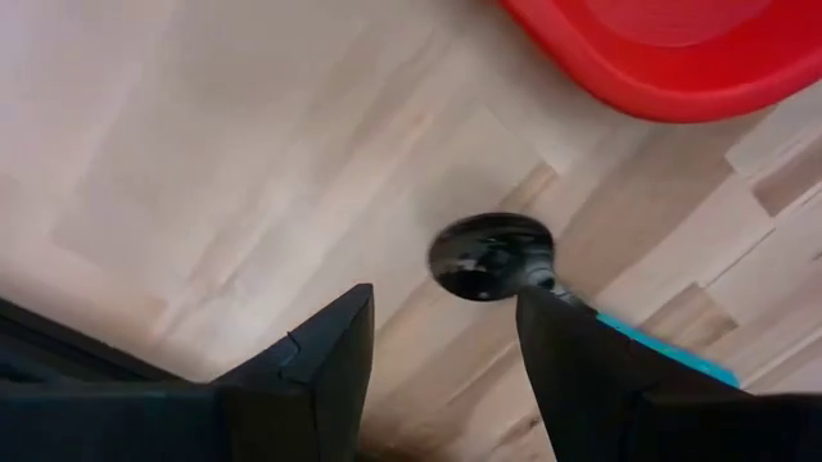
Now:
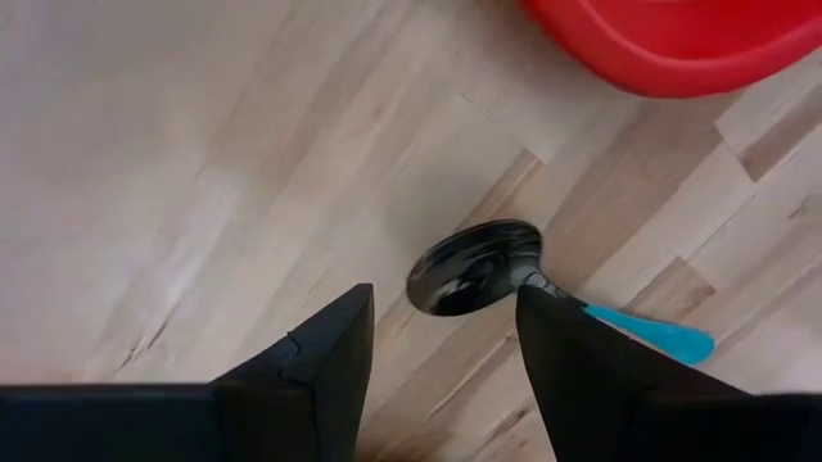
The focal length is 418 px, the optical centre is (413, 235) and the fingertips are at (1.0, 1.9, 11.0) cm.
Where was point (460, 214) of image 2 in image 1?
[480, 209]
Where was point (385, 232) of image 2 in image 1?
[416, 218]
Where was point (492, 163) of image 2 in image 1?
[512, 170]
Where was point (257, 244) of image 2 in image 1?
[314, 216]
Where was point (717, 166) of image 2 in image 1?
[730, 196]
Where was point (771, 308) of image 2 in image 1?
[801, 358]
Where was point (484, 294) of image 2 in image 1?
[500, 286]
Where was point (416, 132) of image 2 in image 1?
[449, 138]
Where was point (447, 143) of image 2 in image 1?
[474, 149]
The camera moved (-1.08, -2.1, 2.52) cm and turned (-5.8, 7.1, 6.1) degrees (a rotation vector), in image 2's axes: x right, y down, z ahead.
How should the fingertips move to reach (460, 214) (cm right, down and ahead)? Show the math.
Same point in image 1: (480, 209)
Lens distortion: small
Without the rotation = (480, 209) rotated by (5.8, -7.1, -6.1) degrees = (423, 162)
Shift in y = 162 - 214 = -52 px
Pixels from centre = 162 - 235 = -73 px
Depth = (focal length * move down - pixels from centre * move ahead) / shift = (418 * (-2.1) - (-73) * 2.52) / (-52) = (-877.8 - (-183.96)) / (-52) = -693.84 / (-52) = 13.3 cm
Right of the camera = (x - centre x) * depth / focal length = (460 - 413) * 13.3 / 418 = 1.5 cm
Down from the camera = (y - centre y) * depth / focal length = (214 - 235) * 13.3 / 418 = -0.7 cm
Offset = (right, down, depth) - fingertips = (1.5, -0.7, 13.3) - (1.0, 1.9, 11.0) = (0.5, -2.6, 2.3) cm
If I closed now, would that point be between the fingertips? no
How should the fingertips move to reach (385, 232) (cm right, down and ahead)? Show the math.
Same point in image 1: (416, 218)
Lens distortion: small
Without the rotation = (416, 218) rotated by (5.8, -7.1, -6.1) degrees = (360, 178)
Shift in y = 178 - 232 = -54 px
Pixels from centre = 178 - 235 = -57 px
Depth = (focal length * move down - pixels from centre * move ahead) / shift = (418 * (-2.1) - (-57) * 2.52) / (-54) = (-877.8 - (-143.64)) / (-54) = -734.16 / (-54) = 13.6 cm
Right of the camera = (x - centre x) * depth / focal length = (385 - 413) * 13.6 / 418 = -0.9 cm
Down from the camera = (y - centre y) * depth / focal length = (232 - 235) * 13.6 / 418 = -0.1 cm
Offset = (right, down, depth) - fingertips = (-0.9, -0.1, 13.6) - (1.0, 1.9, 11.0) = (-1.9, -2.0, 2.6) cm
If I closed now, would that point be between the fingertips? no
